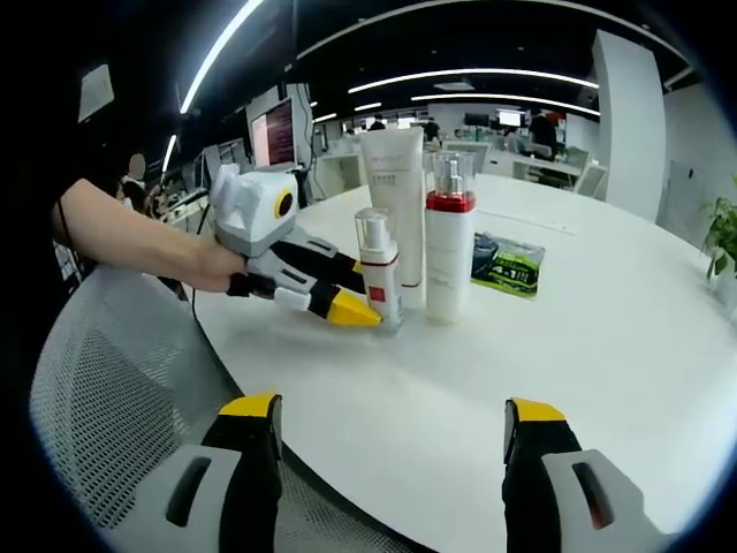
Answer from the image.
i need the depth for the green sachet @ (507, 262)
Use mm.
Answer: Close to 328 mm.
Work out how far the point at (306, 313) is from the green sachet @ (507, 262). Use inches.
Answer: Looks like 11.4 in.
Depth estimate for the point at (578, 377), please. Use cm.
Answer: 16.2 cm from the camera.
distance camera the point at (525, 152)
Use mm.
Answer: It's 2368 mm away.
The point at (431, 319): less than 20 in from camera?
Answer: yes
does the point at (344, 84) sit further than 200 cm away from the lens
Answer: yes
